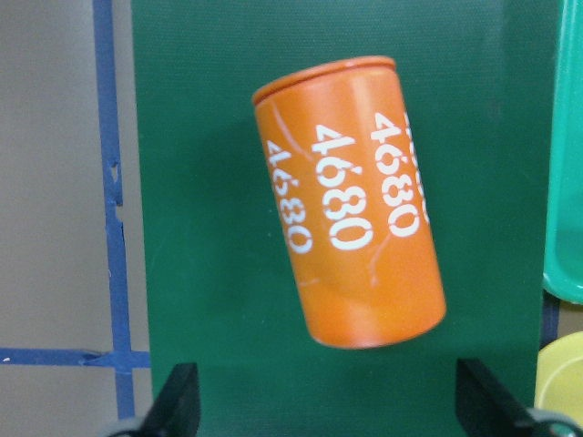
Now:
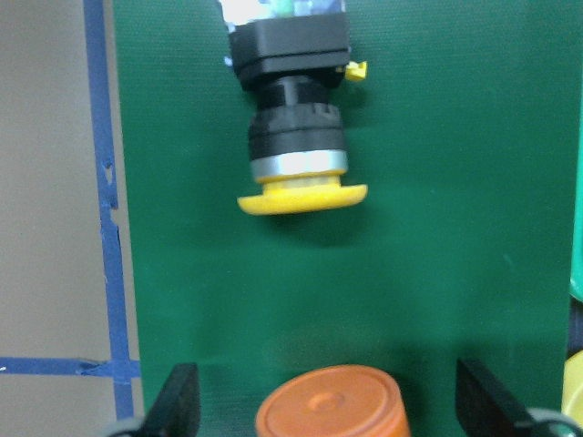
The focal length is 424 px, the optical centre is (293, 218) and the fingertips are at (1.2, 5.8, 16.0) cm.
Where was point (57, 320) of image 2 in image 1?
[61, 312]
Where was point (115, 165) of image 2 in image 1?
[121, 164]
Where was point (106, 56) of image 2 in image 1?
[114, 59]
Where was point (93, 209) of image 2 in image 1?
[99, 206]
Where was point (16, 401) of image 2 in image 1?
[19, 393]
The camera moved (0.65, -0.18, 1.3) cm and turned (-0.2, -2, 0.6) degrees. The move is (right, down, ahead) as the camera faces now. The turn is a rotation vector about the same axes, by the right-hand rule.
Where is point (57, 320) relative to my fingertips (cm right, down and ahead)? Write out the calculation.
In image 1: (61, 312)
Lens distortion: small
Without the rotation = (61, 312) rotated by (0.2, 2, -0.6) degrees = (81, 311)
Parallax in x = 81 - 57 = 24 px
Pixels from centre = 81 - 293 = -212 px
Depth = (focal length · move right - pixels from centre · move ahead) / parallax = (424 · 0.65 - (-212) · 1.3) / 24 = (275.6 - (-275.6)) / 24 = 551.2 / 24 = 23.0 cm
Right of the camera = (x - centre x) · depth / focal length = (57 - 293) · 23.0 / 424 = -12.8 cm
Down from the camera = (y - centre y) · depth / focal length = (320 - 218) · 23.0 / 424 = 5.5 cm
Offset = (right, down, depth) - fingertips = (-12.8, 5.5, 23.0) - (1.2, 5.8, 16.0) = (-14.0, -0.3, 7.0) cm
If I closed now, would that point be between the fingertips? no
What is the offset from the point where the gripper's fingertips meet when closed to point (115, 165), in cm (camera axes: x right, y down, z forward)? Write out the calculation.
In image 1: (121, 164)
Lens distortion: small
Without the rotation = (121, 164) rotated by (0.2, 2, -0.6) degrees = (137, 165)
Parallax in x = 137 - 115 = 22 px
Pixels from centre = 137 - 293 = -156 px
Depth = (focal length · move right - pixels from centre · move ahead) / parallax = (424 · 0.65 - (-156) · 1.3) / 22 = (275.6 - (-202.8)) / 22 = 478.4 / 22 = 21.7 cm
Right of the camera = (x - centre x) · depth / focal length = (115 - 293) · 21.7 / 424 = -9.1 cm
Down from the camera = (y - centre y) · depth / focal length = (165 - 218) · 21.7 / 424 = -2.7 cm
Offset = (right, down, depth) - fingertips = (-9.1, -2.7, 21.7) - (1.2, 5.8, 16.0) = (-10.3, -8.5, 5.7) cm
If I closed now, would that point be between the fingertips? no
